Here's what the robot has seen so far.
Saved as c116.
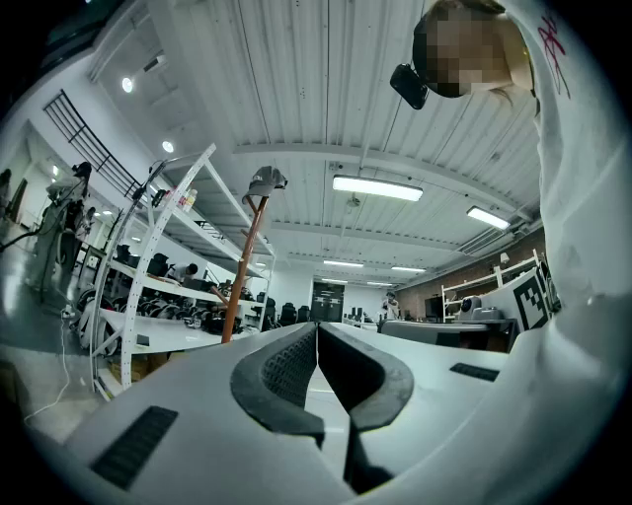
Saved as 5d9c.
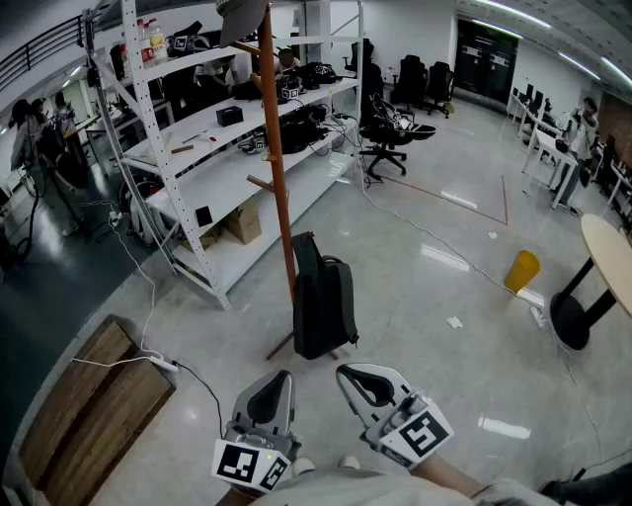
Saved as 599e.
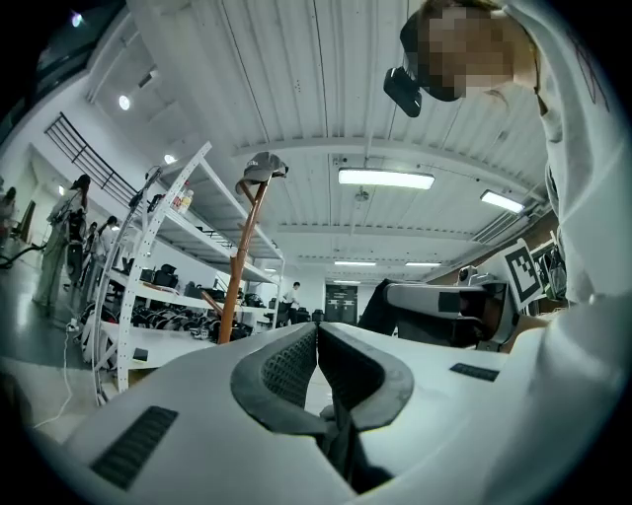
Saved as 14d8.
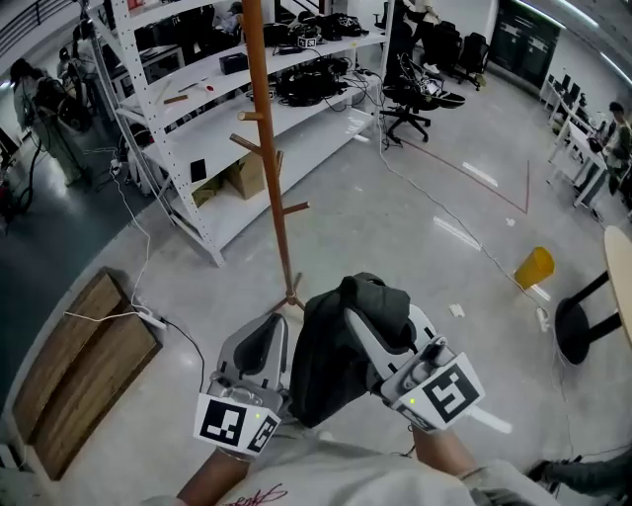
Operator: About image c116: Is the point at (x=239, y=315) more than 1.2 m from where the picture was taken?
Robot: Yep.
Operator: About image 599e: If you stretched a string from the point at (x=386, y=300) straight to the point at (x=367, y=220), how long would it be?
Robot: Approx. 3.05 m.
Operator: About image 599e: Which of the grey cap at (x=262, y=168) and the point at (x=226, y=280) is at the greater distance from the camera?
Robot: The point at (x=226, y=280).
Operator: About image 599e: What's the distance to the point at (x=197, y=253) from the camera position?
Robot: Approx. 1.25 m.
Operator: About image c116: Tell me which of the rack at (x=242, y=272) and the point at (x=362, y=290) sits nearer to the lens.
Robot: The rack at (x=242, y=272).
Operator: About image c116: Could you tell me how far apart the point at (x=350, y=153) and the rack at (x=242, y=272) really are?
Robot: Approx. 1.72 m.
